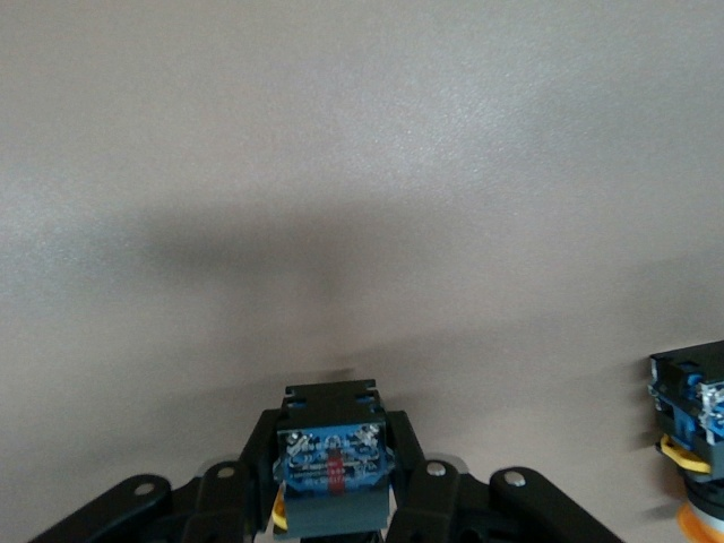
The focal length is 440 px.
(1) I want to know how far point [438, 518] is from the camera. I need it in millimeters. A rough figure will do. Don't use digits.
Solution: eighty-nine millimetres
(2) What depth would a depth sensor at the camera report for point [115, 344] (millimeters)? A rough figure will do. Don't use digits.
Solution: one hundred seventy millimetres
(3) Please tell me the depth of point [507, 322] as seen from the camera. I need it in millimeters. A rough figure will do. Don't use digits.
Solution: one hundred seventy-two millimetres
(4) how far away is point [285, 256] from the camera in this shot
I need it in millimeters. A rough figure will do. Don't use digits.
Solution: one hundred sixty-five millimetres
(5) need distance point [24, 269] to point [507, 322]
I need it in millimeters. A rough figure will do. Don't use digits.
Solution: one hundred eighty-six millimetres
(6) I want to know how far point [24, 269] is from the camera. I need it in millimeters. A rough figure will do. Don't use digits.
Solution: one hundred sixty-three millimetres
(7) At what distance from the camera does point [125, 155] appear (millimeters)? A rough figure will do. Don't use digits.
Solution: one hundred fifty-six millimetres
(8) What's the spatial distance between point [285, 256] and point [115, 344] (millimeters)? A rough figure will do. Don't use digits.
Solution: seventy-six millimetres
